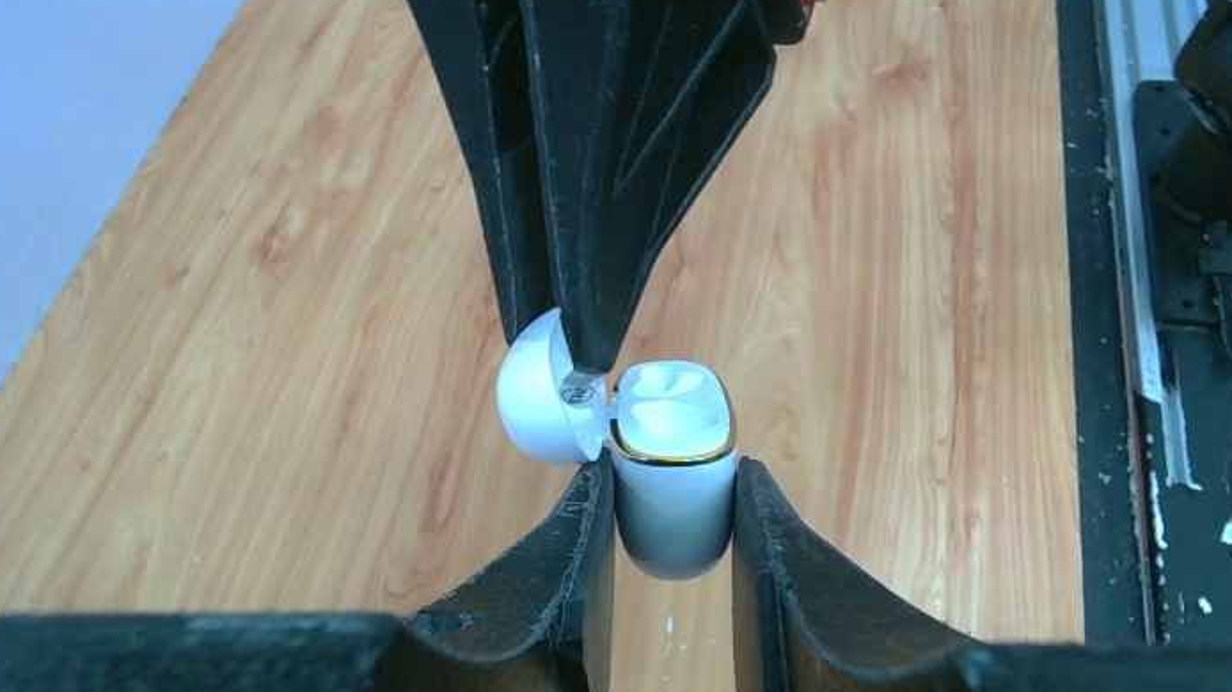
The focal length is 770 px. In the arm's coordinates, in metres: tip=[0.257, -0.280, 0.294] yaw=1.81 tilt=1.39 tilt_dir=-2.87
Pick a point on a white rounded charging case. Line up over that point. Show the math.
White rounded charging case: at (664, 421)
Going straight down, the gripper lands at: (679, 473)
Offset right in the picture ≈ 0.001 m
Offset up in the picture ≈ 0.001 m
Picture right, in the arm's axes = (cos(yaw), sin(yaw)) = (cos(1.81), sin(1.81)) = (-0.237, 0.972)
Picture up, in the arm's axes = (-sin(yaw), cos(yaw)) = (-0.972, -0.237)
Move = offset right × picture right + offset up × picture up = 0.001 × (-0.237, 0.972) + 0.001 × (-0.972, -0.237) = (-0.001, 0.001) m
Goal = tip + move = (0.257, -0.280) + (-0.001, 0.001) = (0.256, -0.279) m
Distance to move = √((-0.001)² + 0.001²) = 0.001 m
Already lined up (within 0.02 m)? 0.001 < 0.02, so yes
